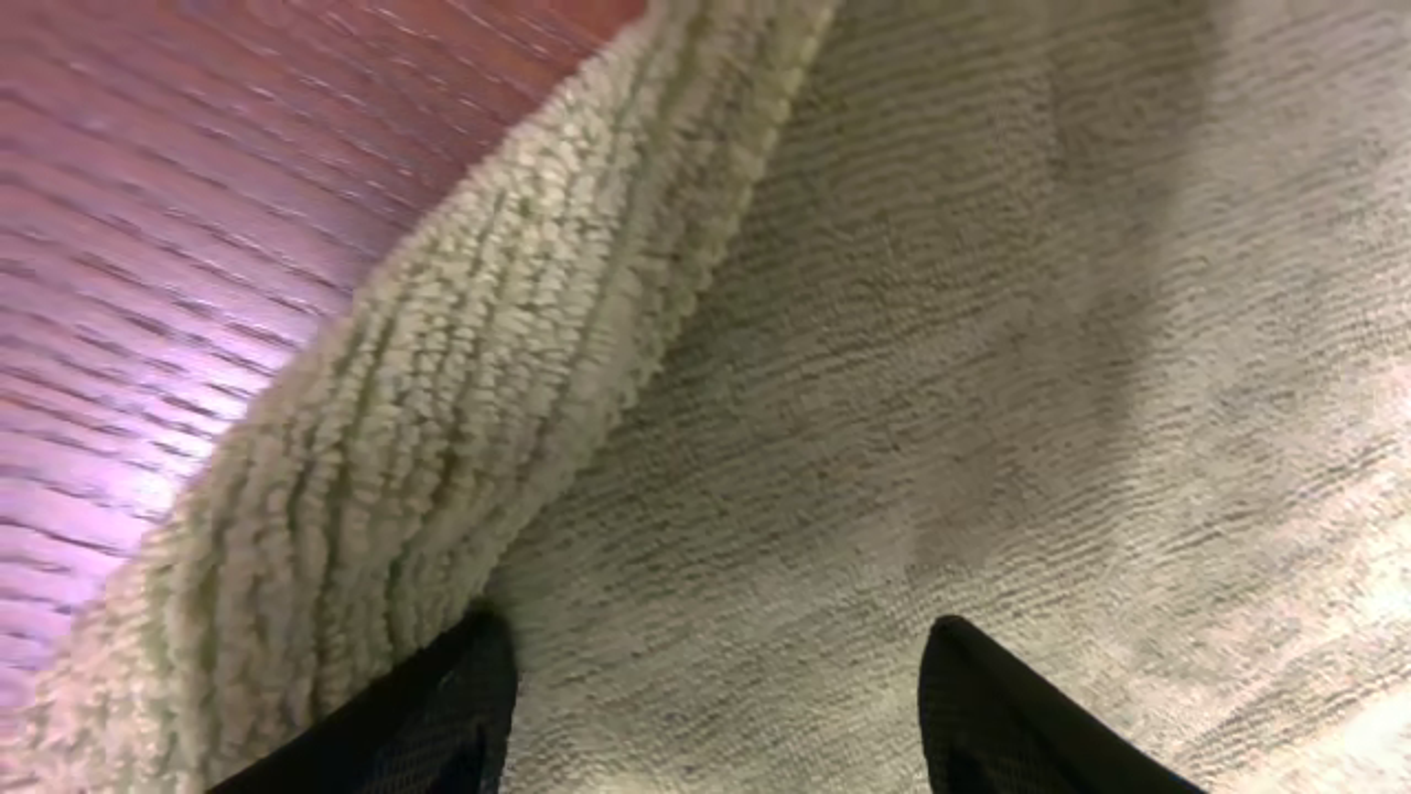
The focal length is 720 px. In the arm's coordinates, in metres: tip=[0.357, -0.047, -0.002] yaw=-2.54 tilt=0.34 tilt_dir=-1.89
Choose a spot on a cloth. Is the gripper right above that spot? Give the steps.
Cloth: at (993, 331)
Where the gripper would land: (688, 615)
Offset right in the picture ≈ 0.045 m
Offset up in the picture ≈ 0.041 m
Picture right, in the arm's axes = (cos(yaw), sin(yaw)) = (cos(-2.54), sin(-2.54)) = (-0.824, -0.566)
Picture up, in the arm's axes = (-sin(yaw), cos(yaw)) = (0.566, -0.824)
Move = offset right * picture right + offset up * picture up = 0.045 * (-0.824, -0.566) + 0.041 * (0.566, -0.824) = (-0.014, -0.059) m
New position = tip + move = (0.357, -0.047) + (-0.014, -0.059) = (0.343, -0.106) m
Length of the move = sqrt((-0.014)^2 + (-0.059)^2) = 0.061 m
Lined up (within 0.02 m)? 0.061 >= 0.02, so no
